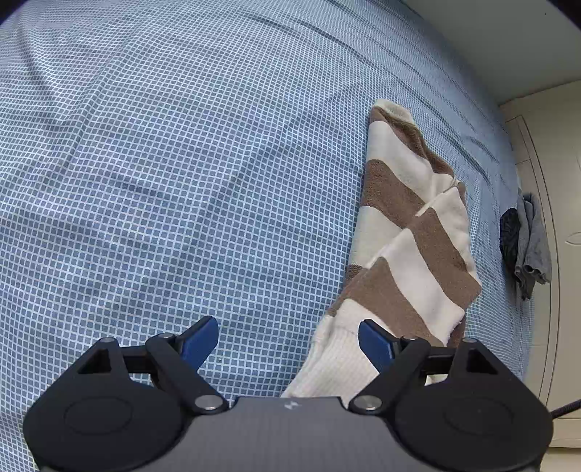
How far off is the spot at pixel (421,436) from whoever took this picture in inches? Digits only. 1.7
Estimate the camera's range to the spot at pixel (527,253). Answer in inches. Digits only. 20.8
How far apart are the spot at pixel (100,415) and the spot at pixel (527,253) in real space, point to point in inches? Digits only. 32.4
